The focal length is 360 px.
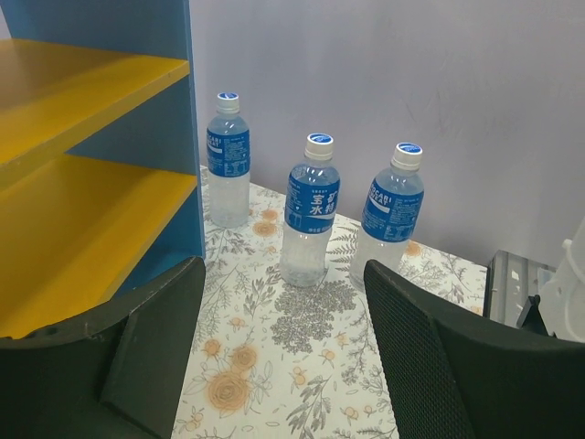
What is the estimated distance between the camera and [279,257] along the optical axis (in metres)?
0.55

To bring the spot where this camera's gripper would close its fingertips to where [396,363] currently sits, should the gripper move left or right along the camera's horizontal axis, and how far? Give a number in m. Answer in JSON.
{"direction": "right", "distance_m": 0.034}

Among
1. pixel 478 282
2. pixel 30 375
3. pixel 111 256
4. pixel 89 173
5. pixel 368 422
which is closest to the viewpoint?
pixel 30 375

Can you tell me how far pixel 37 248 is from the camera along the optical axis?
317 millimetres

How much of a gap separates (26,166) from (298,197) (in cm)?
27.6

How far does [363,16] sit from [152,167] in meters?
0.36

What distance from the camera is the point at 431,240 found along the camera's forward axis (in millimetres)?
635

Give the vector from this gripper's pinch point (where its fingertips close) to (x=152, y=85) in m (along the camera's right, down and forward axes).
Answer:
(-0.111, -0.134, 0.151)

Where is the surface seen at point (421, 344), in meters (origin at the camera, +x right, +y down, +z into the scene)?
(0.033, 0.029, 0.086)

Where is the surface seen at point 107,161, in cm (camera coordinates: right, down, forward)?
(-22.4, -7.7, 44.8)

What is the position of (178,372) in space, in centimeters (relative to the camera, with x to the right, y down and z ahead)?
(-3.5, 4.9, 11.7)

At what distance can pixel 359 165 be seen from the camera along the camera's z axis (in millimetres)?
625

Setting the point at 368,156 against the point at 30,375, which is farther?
the point at 368,156

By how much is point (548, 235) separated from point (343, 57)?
420mm

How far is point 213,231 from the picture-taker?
0.58 metres

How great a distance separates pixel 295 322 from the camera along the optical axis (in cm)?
45.1

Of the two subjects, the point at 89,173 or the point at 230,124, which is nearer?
the point at 89,173

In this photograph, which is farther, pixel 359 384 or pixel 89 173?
pixel 89 173

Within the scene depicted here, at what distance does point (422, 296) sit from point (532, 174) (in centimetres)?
53.1

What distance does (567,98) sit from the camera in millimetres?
451

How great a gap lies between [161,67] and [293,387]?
0.35 meters

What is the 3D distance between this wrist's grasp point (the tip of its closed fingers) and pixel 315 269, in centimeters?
34.5

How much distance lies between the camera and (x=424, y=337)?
0.276 feet

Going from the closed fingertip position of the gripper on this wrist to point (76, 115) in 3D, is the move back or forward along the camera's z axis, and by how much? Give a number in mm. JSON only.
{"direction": "forward", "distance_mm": 81}

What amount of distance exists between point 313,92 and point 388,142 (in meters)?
0.15

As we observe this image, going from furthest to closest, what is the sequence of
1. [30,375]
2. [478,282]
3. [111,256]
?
[478,282], [111,256], [30,375]

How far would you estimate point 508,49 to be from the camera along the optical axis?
45.3 cm
